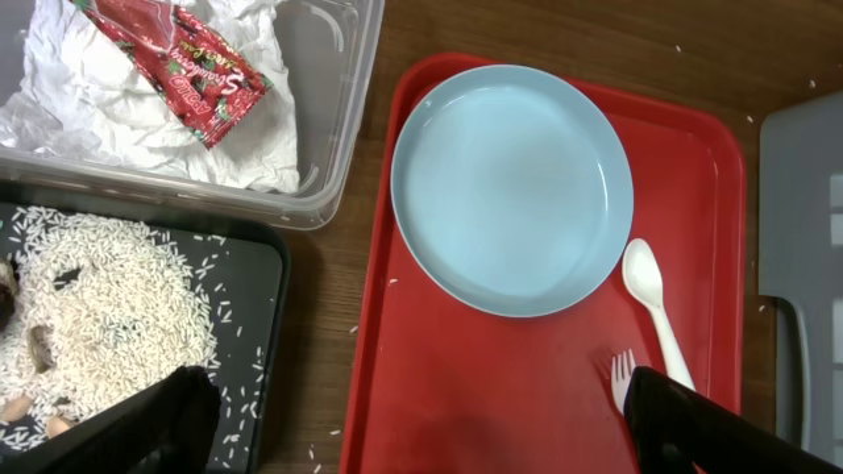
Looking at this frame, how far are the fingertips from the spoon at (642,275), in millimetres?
approx 290 millimetres

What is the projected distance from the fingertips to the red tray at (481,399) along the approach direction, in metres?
About 0.152 metres, forward only.

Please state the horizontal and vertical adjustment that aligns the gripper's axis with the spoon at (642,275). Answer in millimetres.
Aligning the claw with the spoon at (642,275) in the end effector's frame takes 170 millimetres right and 99 millimetres down.

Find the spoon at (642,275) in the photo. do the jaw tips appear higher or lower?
The jaw tips are lower in the photo.

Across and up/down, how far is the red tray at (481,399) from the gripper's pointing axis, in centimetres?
It's 4.2 centimetres right and 16.5 centimetres down in the gripper's frame.

